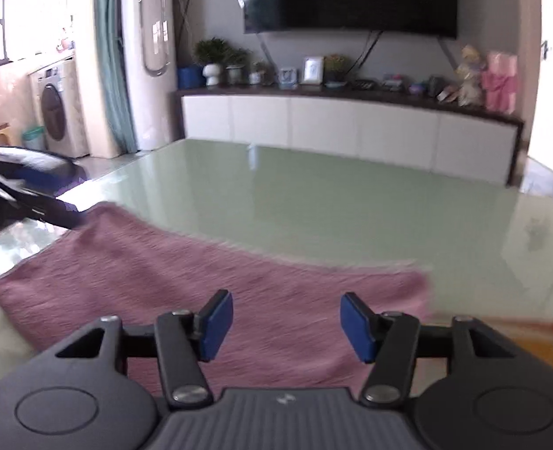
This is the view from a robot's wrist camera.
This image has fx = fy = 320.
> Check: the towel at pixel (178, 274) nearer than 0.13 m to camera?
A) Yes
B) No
B)
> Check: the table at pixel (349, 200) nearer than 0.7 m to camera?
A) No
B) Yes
B)
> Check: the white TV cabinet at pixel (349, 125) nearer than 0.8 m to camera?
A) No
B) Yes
A)
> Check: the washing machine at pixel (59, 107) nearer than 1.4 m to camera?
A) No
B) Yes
A)
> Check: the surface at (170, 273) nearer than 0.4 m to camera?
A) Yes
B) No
A)
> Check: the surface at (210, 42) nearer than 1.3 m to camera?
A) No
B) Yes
A)
